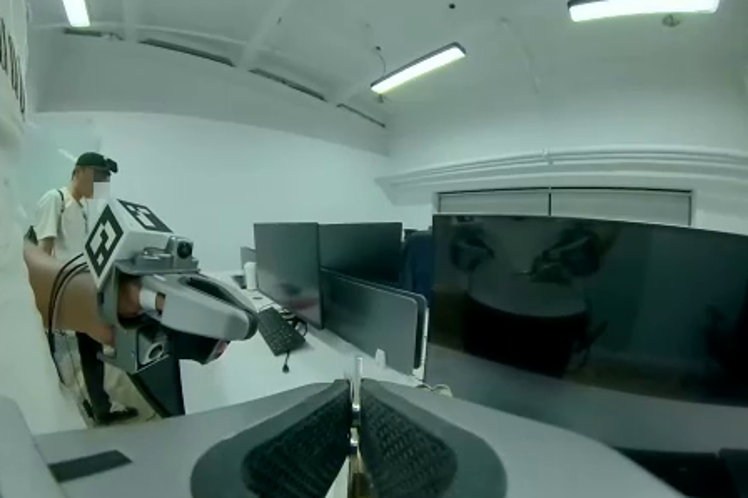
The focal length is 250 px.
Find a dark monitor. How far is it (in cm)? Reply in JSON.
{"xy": [286, 248], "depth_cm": 98.8}
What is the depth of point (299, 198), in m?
3.483
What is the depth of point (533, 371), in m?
0.295
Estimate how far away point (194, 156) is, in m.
2.598
